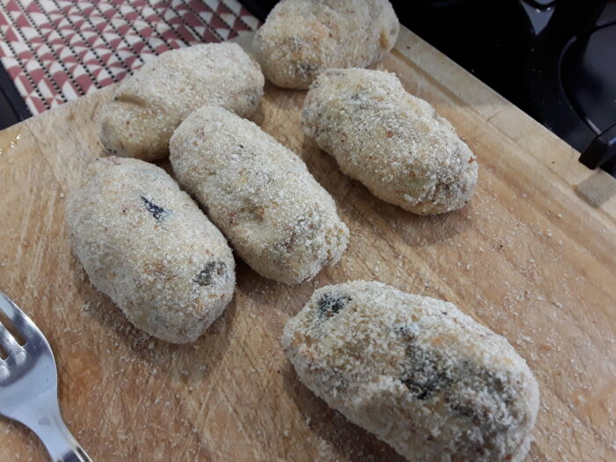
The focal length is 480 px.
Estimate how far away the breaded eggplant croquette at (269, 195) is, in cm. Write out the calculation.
Edge pixels: (191, 113), (320, 271)
Actual size ≈ 8.2 cm
Apparent size = √((320 − 191)² + (271 − 113)²) = 204 px
Depth = focal length × actual size / apparent size = 480 × 8.2 / 204 = 19.3 cm
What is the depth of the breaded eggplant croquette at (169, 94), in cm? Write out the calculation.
Edge pixels: (99, 137), (256, 61)
Actual size ≈ 8.1 cm
Apparent size = √((256 − 99)² + (137 − 61)²) = 174 px
Depth = focal length × actual size / apparent size = 480 × 8.1 / 174 = 22.3 cm
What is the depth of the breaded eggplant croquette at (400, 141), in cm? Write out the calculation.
Edge pixels: (315, 78), (466, 204)
Actual size ≈ 8.5 cm
Apparent size = √((466 − 315)² + (204 − 78)²) = 197 px
Depth = focal length × actual size / apparent size = 480 × 8.5 / 197 = 20.7 cm
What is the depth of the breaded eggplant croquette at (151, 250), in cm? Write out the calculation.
Edge pixels: (78, 178), (218, 317)
Actual size ≈ 7.3 cm
Apparent size = √((218 − 78)² + (317 − 178)²) = 197 px
Depth = focal length × actual size / apparent size = 480 × 7.3 / 197 = 17.8 cm
